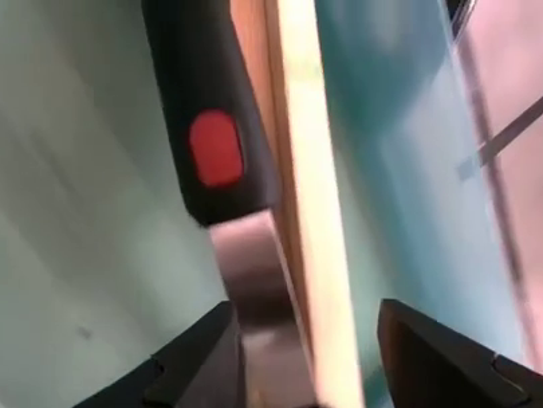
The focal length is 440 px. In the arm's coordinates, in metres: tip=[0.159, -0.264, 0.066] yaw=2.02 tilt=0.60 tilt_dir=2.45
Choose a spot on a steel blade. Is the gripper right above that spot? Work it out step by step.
Steel blade: pixel (244, 334)
Where the gripper would land: (196, 265)
Error right in the image ~ -0.017 m, ignoring height (the point only appears right of the landing spot because of the viewpoint)
Error up in the image ~ -0.004 m
Image right, in the arm's axes = (cos(yaw), sin(yaw)) = (cos(2.02), sin(2.02)) = (-0.434, 0.901)
Image up, in the arm's axes = (-sin(yaw), cos(yaw)) = (-0.901, -0.434)
Move = error right * image right + error up * image up = -0.017 * (-0.434, 0.901) + (-0.004) * (-0.901, -0.434) = (0.011, -0.014) m
New position = tip + move = (0.159, -0.264) + (0.011, -0.014) = (0.170, -0.278) m
Distance to move = sqrt(0.011**2 + (-0.014)**2) = 0.018 m
Lined up (within 0.02 m)? 0.018 < 0.02, so yes
